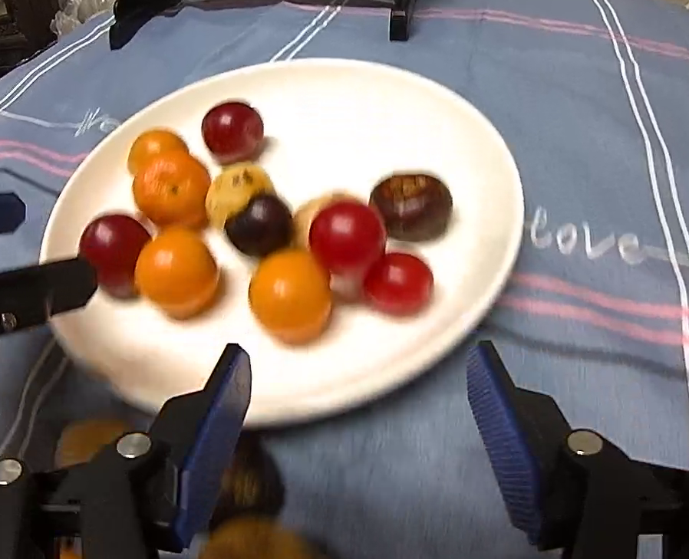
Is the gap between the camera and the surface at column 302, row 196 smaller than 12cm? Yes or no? No
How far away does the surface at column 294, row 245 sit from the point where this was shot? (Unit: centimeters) Close to 21.0cm.
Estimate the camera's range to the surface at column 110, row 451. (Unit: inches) About 3.0in from the camera.
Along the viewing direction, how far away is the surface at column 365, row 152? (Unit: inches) It's roughly 11.0in from the lens.
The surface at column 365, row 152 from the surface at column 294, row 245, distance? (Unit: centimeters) Estimated: 10.1cm.
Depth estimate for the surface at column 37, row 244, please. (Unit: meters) Somewhere near 0.264m.
